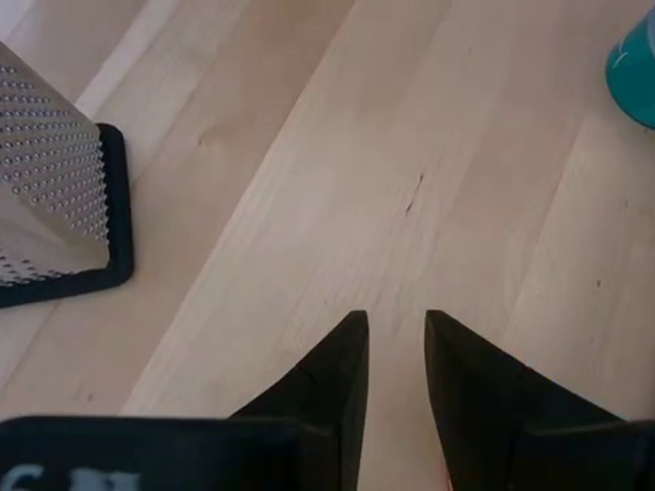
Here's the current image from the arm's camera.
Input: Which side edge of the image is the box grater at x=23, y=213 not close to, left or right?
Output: right
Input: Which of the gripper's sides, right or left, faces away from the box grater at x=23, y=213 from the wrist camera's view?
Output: right
